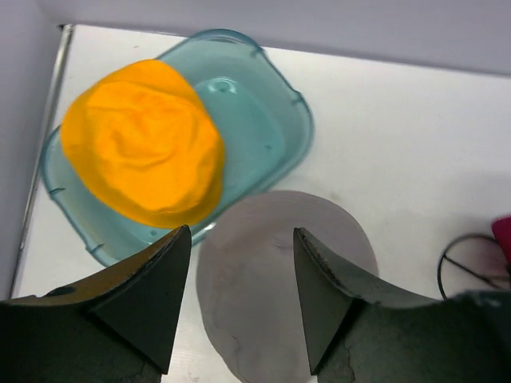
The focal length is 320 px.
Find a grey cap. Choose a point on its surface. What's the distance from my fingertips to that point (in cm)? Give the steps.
Where the fingertips would meet: pixel (243, 231), depth ≈ 14.9 cm
Grey cap: pixel (247, 293), depth ≈ 28.3 cm
Forward = object depth − fingertip depth = 28.3 − 14.9 = 13.4 cm
Right of the fingertips ≈ 0.0 cm
Down from the fingertips ≈ 7.1 cm
Straight-line distance = √(forward² + right² + down²) = √(13.4² + 0.0² + 7.1²) = 15.2 cm
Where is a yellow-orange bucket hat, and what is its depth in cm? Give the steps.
Pixel: (140, 140)
Edges: (100, 80), (196, 222)
Apparent size = √((196 − 100)² + (222 − 80)²) = 171 px
Actual size ≈ 22.5 cm
Depth = focal length × actual size ÷ apparent size = 320 × 22.5 ÷ 171 = 42.1 cm
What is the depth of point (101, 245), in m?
0.423
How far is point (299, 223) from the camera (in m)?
0.374
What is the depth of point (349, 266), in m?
0.095
